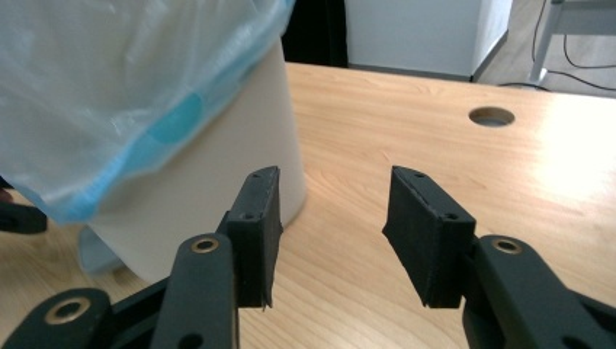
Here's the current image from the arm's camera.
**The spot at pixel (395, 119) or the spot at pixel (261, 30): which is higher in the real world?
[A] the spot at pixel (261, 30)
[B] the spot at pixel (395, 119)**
A

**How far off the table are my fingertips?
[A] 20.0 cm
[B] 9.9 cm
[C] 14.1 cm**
C

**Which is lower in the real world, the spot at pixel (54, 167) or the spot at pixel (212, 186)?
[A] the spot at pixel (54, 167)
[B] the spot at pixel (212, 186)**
B

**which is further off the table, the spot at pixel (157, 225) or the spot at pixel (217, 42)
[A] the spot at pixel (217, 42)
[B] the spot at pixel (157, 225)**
A

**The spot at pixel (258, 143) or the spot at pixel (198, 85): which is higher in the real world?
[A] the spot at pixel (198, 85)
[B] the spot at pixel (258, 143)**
A

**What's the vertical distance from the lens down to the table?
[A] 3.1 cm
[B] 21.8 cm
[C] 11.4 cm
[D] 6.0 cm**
B

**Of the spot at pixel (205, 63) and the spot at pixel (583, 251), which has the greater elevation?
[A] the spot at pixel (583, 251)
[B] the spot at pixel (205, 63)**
B

